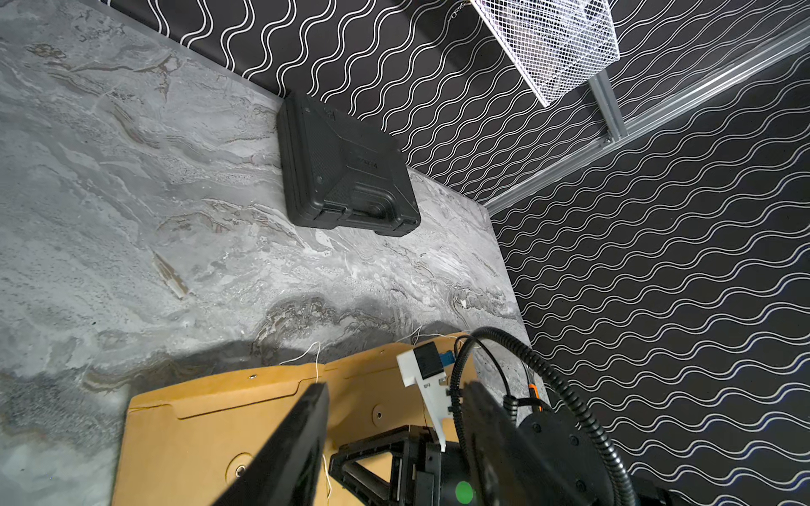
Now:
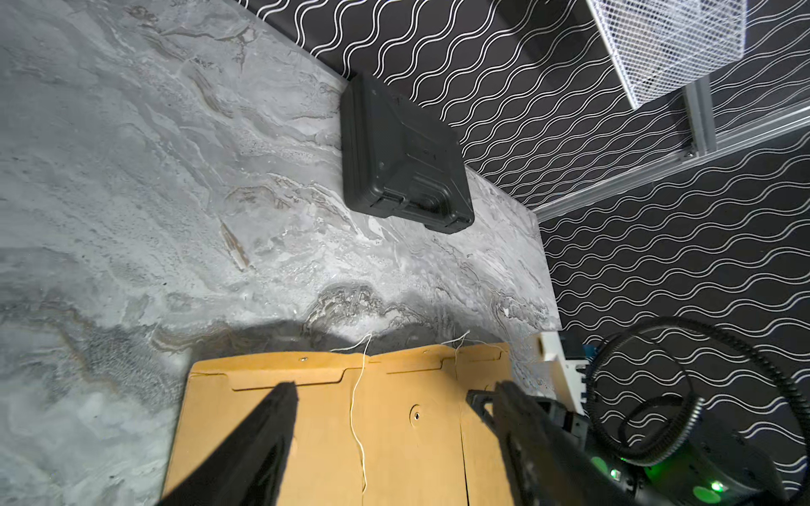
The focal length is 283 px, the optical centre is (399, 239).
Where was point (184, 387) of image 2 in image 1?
[123, 424]
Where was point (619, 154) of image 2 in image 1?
[550, 146]
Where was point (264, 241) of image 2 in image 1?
[203, 267]
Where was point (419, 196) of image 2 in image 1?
[365, 204]
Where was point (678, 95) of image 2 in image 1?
[588, 90]
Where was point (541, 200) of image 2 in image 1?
[490, 194]
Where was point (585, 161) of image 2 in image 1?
[522, 155]
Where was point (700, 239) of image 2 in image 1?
[624, 214]
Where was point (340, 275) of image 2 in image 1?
[289, 290]
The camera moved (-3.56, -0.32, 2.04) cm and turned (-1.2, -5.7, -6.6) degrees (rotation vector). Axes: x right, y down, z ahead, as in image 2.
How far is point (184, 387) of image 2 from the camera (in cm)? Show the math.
In image 1: (123, 424)
Lens distortion: small, but non-square pixels can throw off triangulation
Estimated depth ≈ 22.4 cm
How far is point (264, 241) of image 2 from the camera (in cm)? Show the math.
In image 1: (203, 267)
Lens distortion: small
With the camera's turn undone = (203, 267) rotated by (1.2, 5.7, 6.6) degrees = (241, 240)
Parallax in x = 241 - 264 = -23 px
Pixels from centre = 241 - 399 = -158 px
Depth = (focal length * move right - pixels from centre * move ahead) / parallax = (283 * (-3.56) - (-158) * 2.04) / (-23) = (-1007.48 - (-322.32)) / (-23) = -685.16 / (-23) = 29.8 cm
